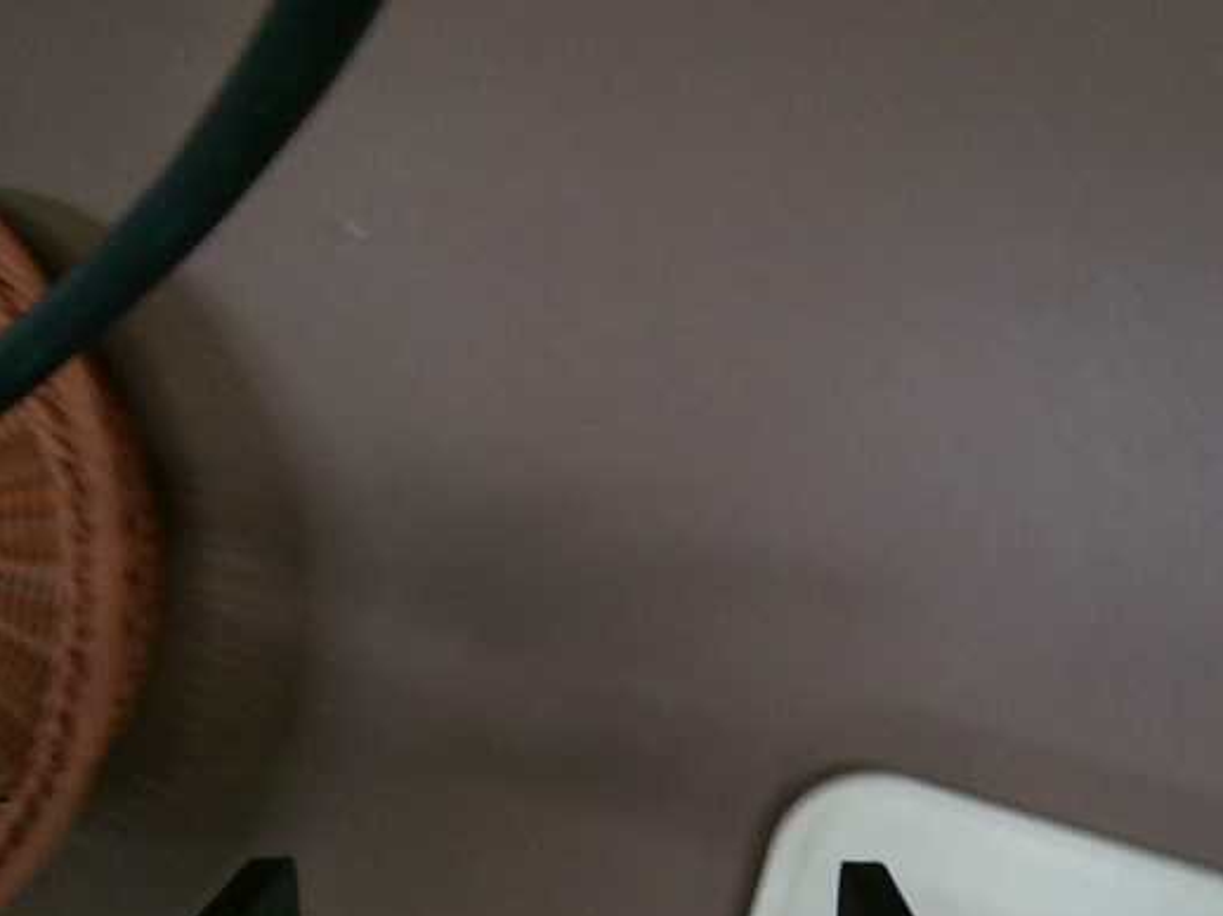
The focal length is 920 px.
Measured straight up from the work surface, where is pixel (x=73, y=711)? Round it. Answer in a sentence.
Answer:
It's 2 inches up.
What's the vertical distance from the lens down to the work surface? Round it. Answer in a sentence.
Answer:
The camera is at 11 inches.
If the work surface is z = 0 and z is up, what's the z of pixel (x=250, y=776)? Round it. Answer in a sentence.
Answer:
Its height is 0 inches.
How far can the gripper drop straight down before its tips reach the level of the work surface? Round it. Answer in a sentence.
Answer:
I'd estimate 5 inches.
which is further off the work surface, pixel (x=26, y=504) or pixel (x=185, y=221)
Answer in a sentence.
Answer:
It's pixel (x=185, y=221).
